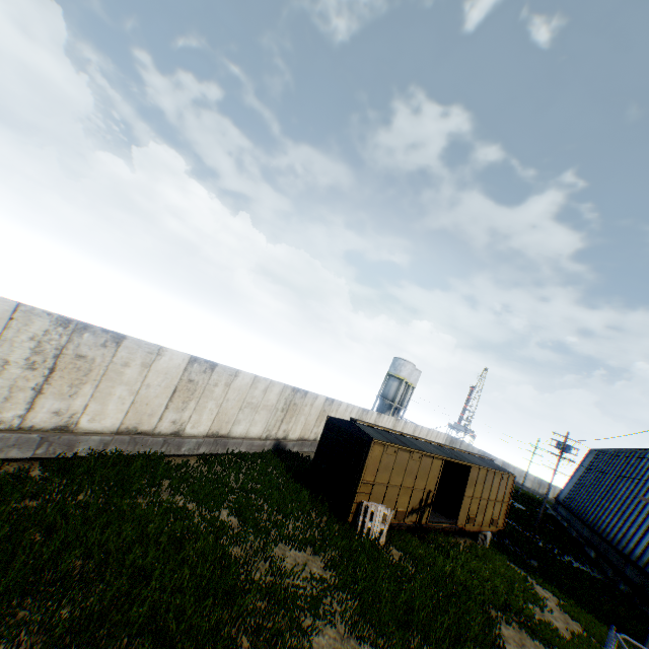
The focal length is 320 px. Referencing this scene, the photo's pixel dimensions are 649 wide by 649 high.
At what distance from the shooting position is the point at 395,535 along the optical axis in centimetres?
1369

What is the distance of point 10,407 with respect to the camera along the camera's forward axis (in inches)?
301

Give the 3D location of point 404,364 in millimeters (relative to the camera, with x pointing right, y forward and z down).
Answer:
(13799, 56250, 6943)

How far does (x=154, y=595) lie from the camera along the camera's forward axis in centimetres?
594

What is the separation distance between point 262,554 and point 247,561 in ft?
3.36

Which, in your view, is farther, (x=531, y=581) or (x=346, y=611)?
(x=531, y=581)

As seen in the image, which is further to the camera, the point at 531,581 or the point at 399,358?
the point at 399,358

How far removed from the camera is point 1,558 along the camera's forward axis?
532cm

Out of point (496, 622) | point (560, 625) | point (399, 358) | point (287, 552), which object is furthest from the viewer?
point (399, 358)

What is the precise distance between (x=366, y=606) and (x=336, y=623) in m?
1.37

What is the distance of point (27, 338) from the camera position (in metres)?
7.53

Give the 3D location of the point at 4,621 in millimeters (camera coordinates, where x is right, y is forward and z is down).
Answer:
(-4602, 4668, 4267)

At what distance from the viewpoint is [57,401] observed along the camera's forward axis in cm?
840

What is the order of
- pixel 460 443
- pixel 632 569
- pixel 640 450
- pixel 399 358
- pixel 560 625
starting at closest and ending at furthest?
pixel 560 625 → pixel 632 569 → pixel 640 450 → pixel 399 358 → pixel 460 443

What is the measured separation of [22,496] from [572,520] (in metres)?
52.7

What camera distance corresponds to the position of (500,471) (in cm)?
1892

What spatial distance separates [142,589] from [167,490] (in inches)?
182

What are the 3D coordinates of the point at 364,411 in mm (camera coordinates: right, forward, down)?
(3325, 26938, 7197)

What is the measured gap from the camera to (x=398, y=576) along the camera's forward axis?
10297mm

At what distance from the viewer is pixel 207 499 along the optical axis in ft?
33.6

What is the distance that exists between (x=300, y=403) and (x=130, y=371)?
10.1 metres

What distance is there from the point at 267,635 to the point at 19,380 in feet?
25.8

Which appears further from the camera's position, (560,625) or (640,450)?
(640,450)
